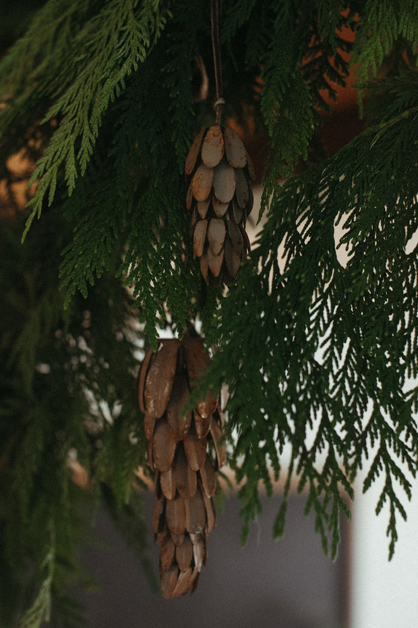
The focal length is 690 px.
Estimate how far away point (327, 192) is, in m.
0.326
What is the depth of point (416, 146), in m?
0.316
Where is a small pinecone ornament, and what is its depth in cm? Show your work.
Position in the image: (181, 458)
Edge pixels: (174, 339), (185, 592)
Span in pixels = sqrt((185 - 174)^2 + (592 - 339)^2) = 253 px
Real span: about 12.7 cm
Distance = focal length * real span / span in pixels = 690 * 12.7 / 253 = 34.6 cm
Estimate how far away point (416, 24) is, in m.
0.311
